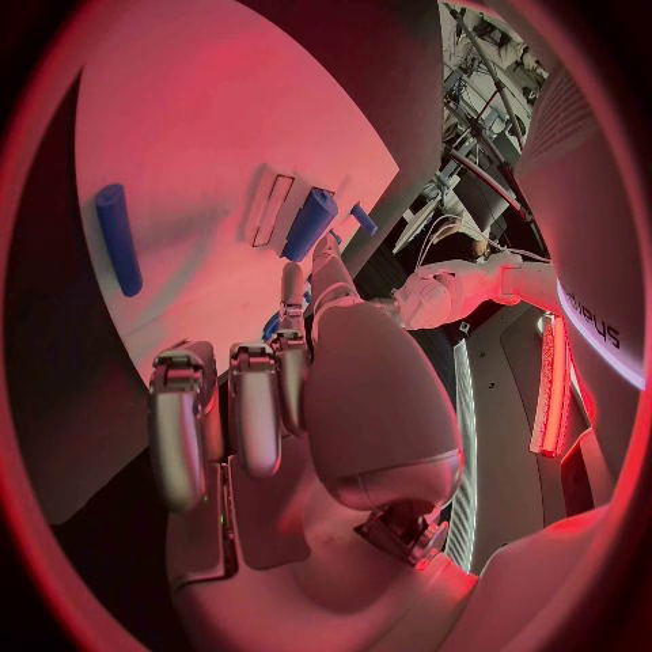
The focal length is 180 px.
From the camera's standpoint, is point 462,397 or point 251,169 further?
point 462,397

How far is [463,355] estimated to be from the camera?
7.267ft

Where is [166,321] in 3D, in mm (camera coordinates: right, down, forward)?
(-136, -3, 128)

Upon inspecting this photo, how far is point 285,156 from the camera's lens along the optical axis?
113 mm

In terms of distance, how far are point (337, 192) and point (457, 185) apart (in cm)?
145.2

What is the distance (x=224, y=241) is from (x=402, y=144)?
0.282m

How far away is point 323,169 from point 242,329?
0.219 metres

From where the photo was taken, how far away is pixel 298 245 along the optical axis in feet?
0.552

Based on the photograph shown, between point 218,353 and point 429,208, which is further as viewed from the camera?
point 429,208

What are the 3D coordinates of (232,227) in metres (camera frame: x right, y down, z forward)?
(-0.069, -0.062, 0.127)

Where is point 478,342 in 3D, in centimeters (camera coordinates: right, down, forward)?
(226.9, 19.6, 205.3)

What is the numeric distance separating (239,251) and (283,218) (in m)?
0.047

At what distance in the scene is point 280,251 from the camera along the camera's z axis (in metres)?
0.173

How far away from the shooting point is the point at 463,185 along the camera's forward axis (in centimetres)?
95.2

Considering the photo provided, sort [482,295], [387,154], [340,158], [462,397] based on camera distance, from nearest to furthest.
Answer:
1. [340,158]
2. [387,154]
3. [482,295]
4. [462,397]

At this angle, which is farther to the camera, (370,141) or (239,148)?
(370,141)

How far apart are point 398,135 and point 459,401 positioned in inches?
99.99

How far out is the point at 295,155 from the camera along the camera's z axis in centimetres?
11.8

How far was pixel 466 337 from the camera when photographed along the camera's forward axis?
233.1cm

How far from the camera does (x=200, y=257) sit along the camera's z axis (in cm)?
12.0

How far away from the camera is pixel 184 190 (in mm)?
76

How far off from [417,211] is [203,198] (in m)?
1.747

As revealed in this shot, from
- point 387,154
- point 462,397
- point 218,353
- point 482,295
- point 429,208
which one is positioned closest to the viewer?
point 387,154
